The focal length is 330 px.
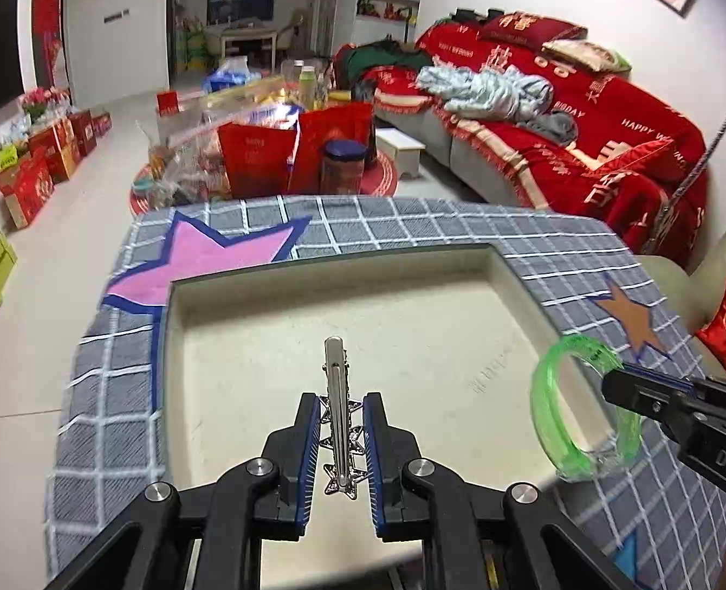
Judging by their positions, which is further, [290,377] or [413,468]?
[290,377]

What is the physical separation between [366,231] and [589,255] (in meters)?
0.34

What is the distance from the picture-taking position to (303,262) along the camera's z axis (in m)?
0.26

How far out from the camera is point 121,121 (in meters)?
2.33

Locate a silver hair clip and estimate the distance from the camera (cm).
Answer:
(336, 413), 12.6 cm

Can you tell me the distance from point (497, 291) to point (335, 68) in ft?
9.34

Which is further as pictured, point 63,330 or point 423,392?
point 63,330

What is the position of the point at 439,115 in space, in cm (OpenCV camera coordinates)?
(38.3, -88.5, 145.4)

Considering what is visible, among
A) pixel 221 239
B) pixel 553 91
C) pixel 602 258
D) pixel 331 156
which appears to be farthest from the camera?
pixel 553 91

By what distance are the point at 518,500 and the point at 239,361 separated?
20.4cm

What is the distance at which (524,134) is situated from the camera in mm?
1190

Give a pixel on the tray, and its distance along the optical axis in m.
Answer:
(170,380), 0.176 m

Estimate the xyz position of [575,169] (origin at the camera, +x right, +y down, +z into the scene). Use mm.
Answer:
(804, -483, 1013)

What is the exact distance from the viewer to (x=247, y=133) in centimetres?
57.5

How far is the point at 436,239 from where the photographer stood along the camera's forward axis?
0.37 metres

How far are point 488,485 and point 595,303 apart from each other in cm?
28.2

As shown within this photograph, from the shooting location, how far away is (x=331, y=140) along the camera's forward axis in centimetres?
68.3

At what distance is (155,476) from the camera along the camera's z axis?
0.506 feet

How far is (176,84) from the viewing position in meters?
3.32
